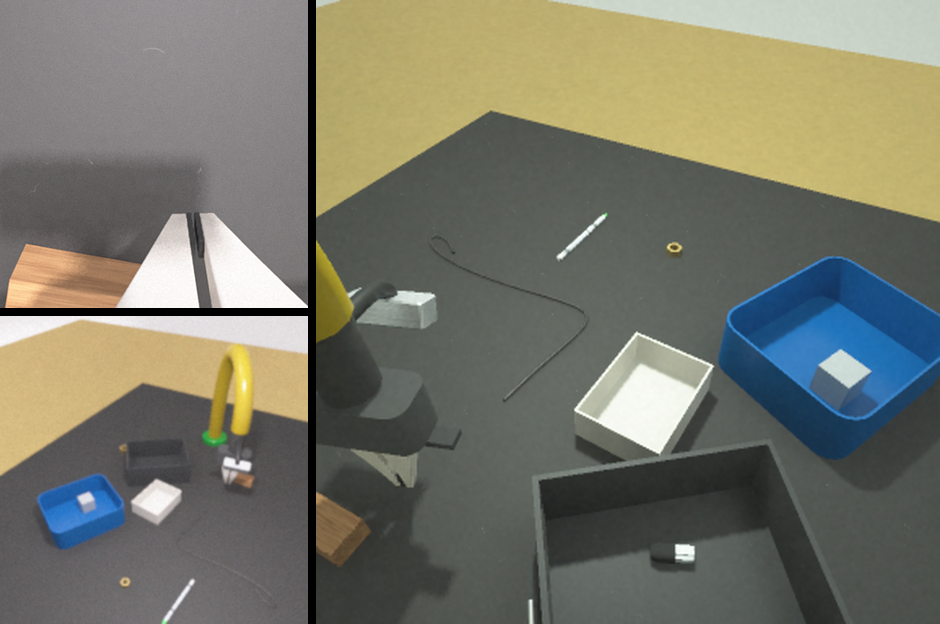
* **the block seen at (67, 279) / the spot at (142, 258) distance:** 3.6 cm
* **est. distance the spot at (147, 243) to the spot at (22, 5):** 10.7 cm
* **the spot at (244, 92)–the spot at (55, 0) distance:** 7.6 cm
* **depth of the block seen at (67, 279):** 15.0 cm
* **depth order the spot at (147, 243) vs the spot at (305, 34) - farther:** The spot at (147, 243)
